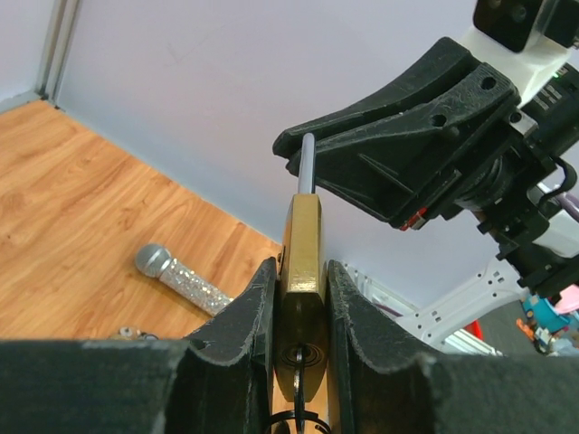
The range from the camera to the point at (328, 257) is 940 millimeters.
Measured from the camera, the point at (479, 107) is 195 millimeters away.
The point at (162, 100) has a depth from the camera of 800 millimeters.
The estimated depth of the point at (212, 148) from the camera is 836 millimeters.
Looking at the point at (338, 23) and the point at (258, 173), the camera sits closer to the point at (338, 23).
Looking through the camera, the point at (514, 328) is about 3147 millimeters away.
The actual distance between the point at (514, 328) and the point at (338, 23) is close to 3307 millimeters.
